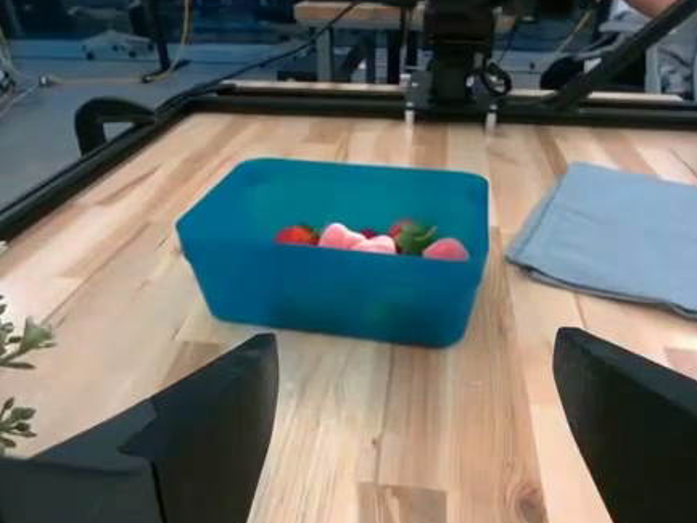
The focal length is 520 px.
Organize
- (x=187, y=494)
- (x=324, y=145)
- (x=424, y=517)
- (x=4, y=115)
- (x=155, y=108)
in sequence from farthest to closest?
(x=4, y=115) → (x=155, y=108) → (x=324, y=145) → (x=424, y=517) → (x=187, y=494)

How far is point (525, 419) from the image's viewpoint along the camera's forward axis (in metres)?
0.269

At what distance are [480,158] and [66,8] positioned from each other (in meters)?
4.864

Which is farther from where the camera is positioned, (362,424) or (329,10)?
(329,10)

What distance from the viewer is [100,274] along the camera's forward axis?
39.2 cm

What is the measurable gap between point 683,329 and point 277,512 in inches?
10.79

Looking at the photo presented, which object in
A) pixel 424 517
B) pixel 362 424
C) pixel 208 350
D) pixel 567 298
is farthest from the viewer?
pixel 567 298

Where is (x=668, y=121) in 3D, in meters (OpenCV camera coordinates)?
(0.420, -0.184, 0.665)

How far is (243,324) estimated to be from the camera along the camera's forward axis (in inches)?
13.41

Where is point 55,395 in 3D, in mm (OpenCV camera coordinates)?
(-161, 74, 290)

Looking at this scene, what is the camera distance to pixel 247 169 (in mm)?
401

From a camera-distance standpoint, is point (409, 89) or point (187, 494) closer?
point (187, 494)

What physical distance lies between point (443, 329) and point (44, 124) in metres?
3.742

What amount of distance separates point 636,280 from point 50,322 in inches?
15.87

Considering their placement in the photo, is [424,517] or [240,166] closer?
[424,517]

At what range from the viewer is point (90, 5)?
4271 mm

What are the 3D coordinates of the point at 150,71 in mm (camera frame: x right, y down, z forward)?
(-1561, -1499, 4149)

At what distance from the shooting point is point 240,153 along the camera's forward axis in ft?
1.984

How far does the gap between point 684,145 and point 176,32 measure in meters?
4.206

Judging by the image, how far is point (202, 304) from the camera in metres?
0.359

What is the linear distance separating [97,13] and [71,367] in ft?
16.025

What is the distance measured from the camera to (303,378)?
0.972 ft

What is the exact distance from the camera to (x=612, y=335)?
32.2 centimetres
